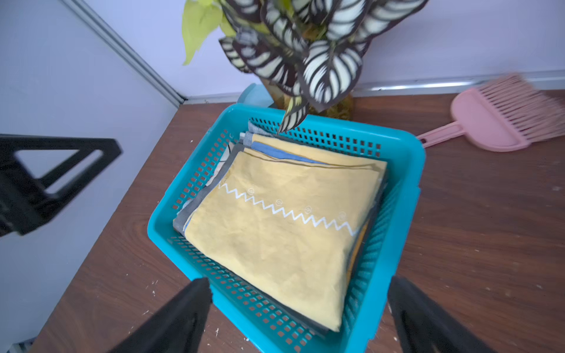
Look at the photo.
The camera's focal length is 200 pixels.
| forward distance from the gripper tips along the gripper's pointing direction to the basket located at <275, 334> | 0.052 meters |
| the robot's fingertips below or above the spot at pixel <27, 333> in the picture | above |
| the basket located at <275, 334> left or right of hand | left |
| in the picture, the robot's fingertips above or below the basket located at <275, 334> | above |
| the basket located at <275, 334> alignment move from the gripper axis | 0.011 meters to the left, 0.137 meters down |
